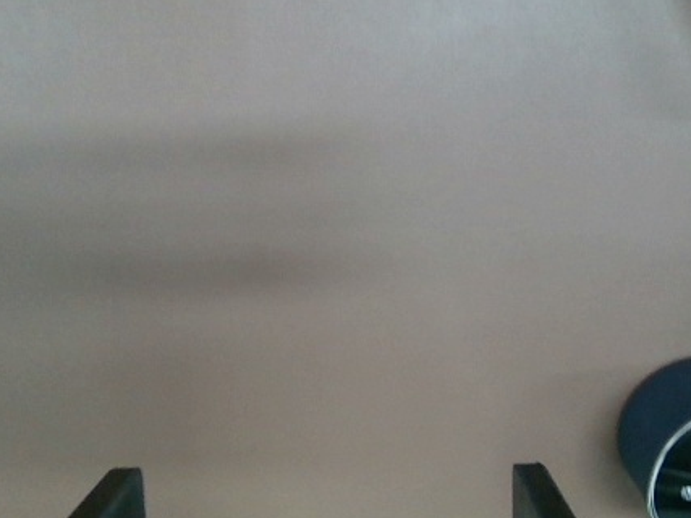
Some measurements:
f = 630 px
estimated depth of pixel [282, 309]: 58.6cm.
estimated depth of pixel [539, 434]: 61.8cm.
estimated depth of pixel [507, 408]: 61.0cm.
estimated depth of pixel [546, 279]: 56.8cm.
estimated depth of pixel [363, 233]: 56.1cm.
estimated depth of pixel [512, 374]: 59.8cm.
